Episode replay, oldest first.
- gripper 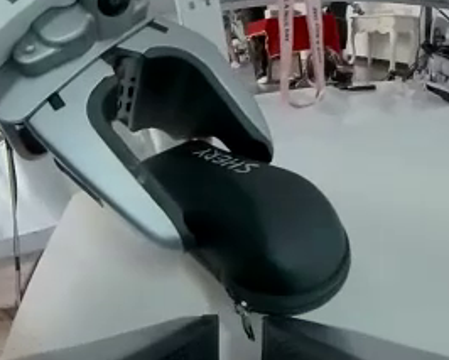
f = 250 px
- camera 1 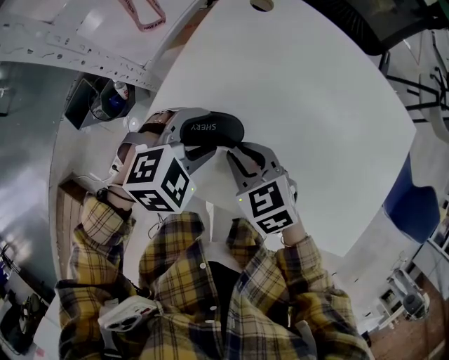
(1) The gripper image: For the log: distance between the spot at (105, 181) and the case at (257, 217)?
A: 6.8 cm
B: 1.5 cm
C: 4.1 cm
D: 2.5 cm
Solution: A
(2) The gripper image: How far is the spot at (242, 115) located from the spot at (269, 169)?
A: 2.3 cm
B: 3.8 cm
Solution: B
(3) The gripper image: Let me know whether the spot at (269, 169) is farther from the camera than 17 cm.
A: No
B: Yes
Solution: A
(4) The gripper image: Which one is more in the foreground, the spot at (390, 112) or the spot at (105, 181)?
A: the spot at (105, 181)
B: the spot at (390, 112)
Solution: A
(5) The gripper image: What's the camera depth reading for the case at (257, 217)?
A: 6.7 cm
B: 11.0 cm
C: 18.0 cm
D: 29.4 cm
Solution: B
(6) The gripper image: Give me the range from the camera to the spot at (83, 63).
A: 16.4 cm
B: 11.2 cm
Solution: B
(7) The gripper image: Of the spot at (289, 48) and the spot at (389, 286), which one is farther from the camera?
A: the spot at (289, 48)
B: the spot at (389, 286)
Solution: A
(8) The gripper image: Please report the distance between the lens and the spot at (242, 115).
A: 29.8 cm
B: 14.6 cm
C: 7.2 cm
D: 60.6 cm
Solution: B
